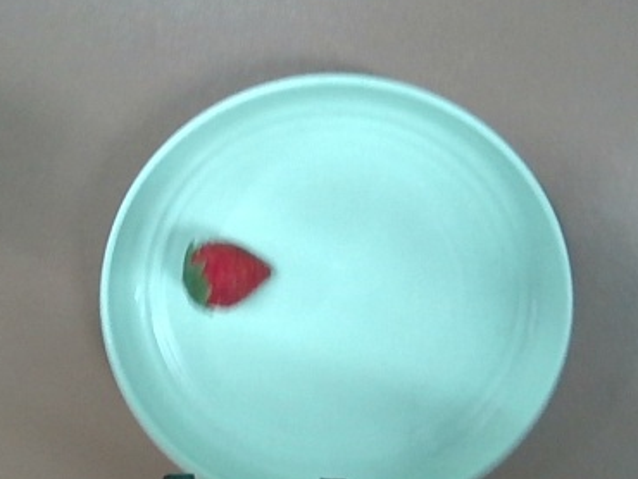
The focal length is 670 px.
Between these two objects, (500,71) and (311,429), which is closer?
(500,71)

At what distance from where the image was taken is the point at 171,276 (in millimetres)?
295

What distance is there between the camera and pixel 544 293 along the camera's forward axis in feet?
0.93

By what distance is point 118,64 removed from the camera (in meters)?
0.29

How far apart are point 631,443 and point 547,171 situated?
14.1cm

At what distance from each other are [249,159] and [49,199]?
9.5 centimetres

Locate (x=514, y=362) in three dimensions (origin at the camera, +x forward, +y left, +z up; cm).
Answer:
(29.5, -8.6, -5.5)

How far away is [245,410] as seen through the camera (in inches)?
12.29

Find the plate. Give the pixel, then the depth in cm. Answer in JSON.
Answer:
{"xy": [395, 298], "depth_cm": 30.0}

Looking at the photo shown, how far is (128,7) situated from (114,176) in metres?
0.07

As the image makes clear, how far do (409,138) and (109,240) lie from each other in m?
0.13

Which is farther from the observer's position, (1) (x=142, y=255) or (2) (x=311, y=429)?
(2) (x=311, y=429)

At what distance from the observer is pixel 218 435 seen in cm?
31.0

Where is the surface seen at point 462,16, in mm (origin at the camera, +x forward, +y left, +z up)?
(278, -58, 90)

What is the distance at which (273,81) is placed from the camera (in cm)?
28.6

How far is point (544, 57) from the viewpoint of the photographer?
28.1cm

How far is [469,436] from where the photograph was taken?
302 millimetres

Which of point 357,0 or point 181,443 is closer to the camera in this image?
point 357,0
